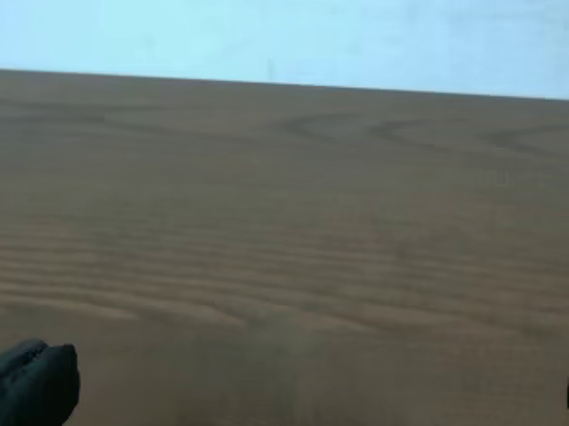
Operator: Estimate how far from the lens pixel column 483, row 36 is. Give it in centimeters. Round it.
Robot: 56 cm.
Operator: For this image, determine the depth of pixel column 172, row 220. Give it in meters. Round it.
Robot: 0.41 m.
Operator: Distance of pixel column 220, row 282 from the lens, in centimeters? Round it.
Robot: 35 cm.
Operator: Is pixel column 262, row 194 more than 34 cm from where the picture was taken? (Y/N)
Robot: Y.
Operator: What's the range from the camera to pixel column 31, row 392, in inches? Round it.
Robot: 4 in.
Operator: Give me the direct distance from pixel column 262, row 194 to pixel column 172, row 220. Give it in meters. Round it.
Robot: 0.07 m.
